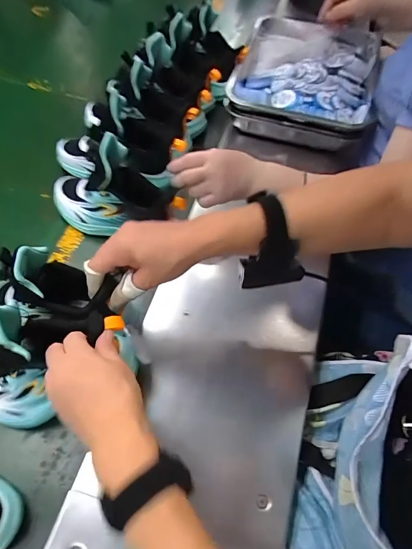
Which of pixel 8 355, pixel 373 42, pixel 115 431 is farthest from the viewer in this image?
pixel 373 42

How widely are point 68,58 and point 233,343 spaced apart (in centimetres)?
116.6

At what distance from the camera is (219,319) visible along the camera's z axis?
0.476m

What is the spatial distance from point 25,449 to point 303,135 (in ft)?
2.158

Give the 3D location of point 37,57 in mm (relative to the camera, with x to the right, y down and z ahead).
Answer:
(-549, -674, 1208)

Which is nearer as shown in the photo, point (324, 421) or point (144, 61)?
point (324, 421)

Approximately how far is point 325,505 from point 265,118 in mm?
605

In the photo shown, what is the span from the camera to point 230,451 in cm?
44.9

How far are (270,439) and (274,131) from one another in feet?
1.716

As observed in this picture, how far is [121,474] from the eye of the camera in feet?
0.675

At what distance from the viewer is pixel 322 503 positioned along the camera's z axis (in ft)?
1.188

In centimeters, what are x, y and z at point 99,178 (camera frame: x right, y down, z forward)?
(-16.6, -13.8, 54.6)

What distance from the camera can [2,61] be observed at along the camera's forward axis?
1206 mm

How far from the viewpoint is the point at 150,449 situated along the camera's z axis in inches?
8.59

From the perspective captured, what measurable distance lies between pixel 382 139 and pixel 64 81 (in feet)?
3.657

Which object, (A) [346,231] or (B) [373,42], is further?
(B) [373,42]

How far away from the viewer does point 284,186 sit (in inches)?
20.19

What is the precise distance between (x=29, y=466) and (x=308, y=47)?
0.882m

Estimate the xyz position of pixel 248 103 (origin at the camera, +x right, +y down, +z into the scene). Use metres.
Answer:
(0.069, -0.278, 0.649)

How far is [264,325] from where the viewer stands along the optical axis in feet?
1.540

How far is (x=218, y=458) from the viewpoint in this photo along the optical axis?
1.447ft

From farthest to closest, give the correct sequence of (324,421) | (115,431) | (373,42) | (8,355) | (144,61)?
(373,42) > (144,61) > (324,421) > (8,355) > (115,431)

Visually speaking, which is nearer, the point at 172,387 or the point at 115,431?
the point at 115,431
